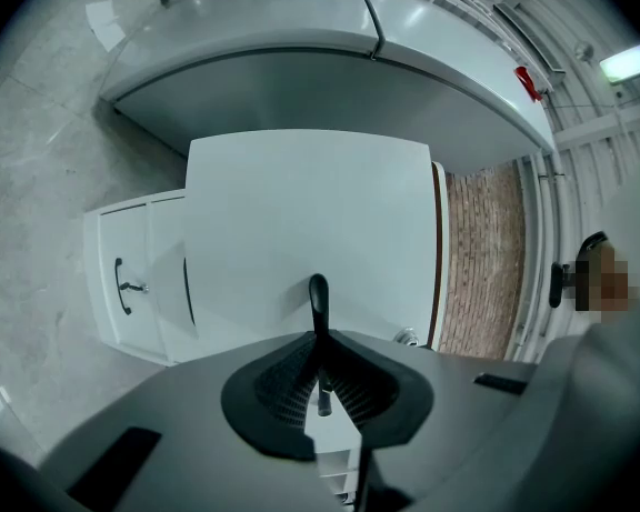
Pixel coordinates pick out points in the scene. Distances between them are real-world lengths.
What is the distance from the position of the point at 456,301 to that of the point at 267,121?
1325 mm

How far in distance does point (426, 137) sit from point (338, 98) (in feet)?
1.19

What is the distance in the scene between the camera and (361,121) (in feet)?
1.40

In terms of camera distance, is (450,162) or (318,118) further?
(450,162)

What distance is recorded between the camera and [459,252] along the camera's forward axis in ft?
2.78

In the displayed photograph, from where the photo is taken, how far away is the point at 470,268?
867 mm

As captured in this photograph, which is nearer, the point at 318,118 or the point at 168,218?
the point at 168,218

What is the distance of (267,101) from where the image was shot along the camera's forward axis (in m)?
0.33

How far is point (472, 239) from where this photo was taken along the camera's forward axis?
2.795 ft

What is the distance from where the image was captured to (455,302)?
34.49 inches

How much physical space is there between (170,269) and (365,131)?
2.153ft

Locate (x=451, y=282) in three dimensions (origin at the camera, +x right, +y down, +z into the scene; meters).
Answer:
(0.791, 0.169, 0.859)

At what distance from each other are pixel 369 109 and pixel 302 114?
0.19 m

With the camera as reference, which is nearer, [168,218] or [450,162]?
[168,218]

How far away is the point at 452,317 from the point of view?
88.5 centimetres

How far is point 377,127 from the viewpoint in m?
0.45

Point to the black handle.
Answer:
(319,298)

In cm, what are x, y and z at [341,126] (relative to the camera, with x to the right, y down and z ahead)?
(7.2, -42.3, 45.7)
